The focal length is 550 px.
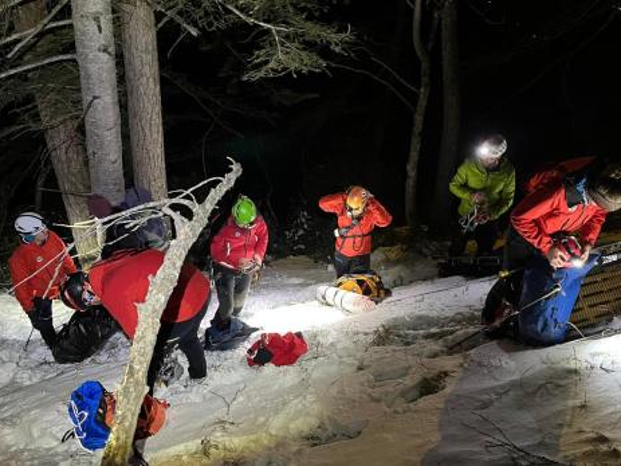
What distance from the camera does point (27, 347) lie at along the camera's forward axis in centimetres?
698

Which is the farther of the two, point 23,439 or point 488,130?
point 488,130

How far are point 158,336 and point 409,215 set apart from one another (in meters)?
8.85

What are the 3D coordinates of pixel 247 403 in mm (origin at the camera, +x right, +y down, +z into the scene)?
(-591, 1593, 5088)

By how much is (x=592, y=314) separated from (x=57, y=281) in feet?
19.8

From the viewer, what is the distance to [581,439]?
364 cm

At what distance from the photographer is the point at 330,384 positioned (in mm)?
5034

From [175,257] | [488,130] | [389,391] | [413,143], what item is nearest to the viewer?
[175,257]

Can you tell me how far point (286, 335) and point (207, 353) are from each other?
1063 mm

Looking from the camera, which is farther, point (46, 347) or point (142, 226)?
point (46, 347)

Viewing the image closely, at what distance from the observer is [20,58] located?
319 inches

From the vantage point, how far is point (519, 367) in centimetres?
471

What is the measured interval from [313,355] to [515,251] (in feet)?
8.02

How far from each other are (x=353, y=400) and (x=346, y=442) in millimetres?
638

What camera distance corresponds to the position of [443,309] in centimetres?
673

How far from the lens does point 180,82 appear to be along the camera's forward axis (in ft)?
32.8

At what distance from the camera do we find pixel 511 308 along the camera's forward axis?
18.3 ft

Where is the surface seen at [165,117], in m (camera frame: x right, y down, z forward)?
(-3.30, -2.63, 12.26)

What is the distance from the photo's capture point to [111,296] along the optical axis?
4687 millimetres

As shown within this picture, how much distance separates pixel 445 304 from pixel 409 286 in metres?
1.88

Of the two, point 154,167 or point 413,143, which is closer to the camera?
point 154,167

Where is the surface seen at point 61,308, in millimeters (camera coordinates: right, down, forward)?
(-3842, 1158, 8180)

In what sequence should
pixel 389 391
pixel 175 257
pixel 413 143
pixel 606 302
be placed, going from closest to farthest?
pixel 175 257 → pixel 389 391 → pixel 606 302 → pixel 413 143
